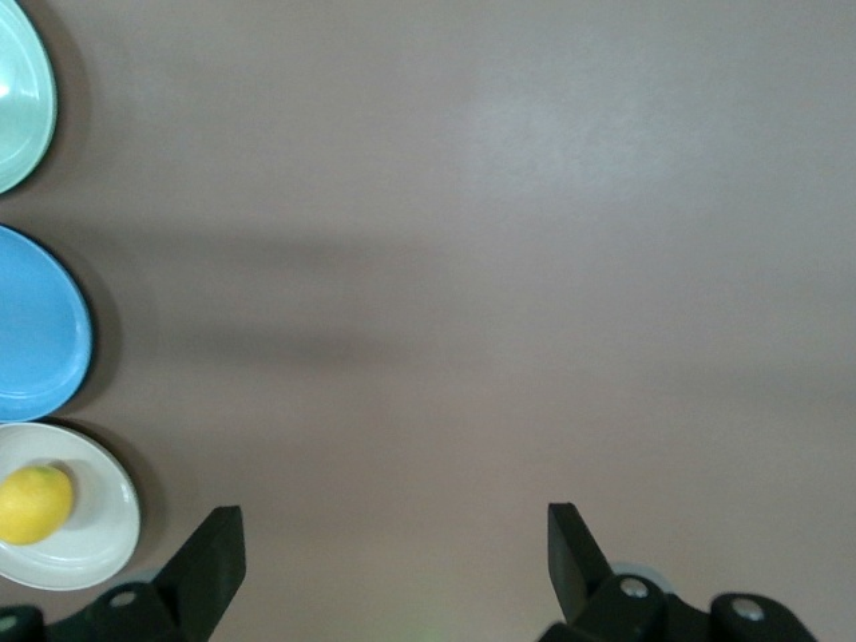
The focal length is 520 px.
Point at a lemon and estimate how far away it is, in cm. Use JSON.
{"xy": [36, 495], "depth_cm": 49.3}
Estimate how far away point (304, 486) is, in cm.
53.5
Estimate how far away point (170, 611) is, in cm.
10.9
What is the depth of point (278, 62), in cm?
43.6
